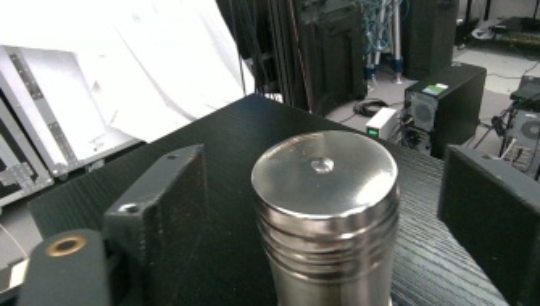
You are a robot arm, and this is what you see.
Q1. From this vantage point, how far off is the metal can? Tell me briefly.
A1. The depth of the metal can is 86 mm.

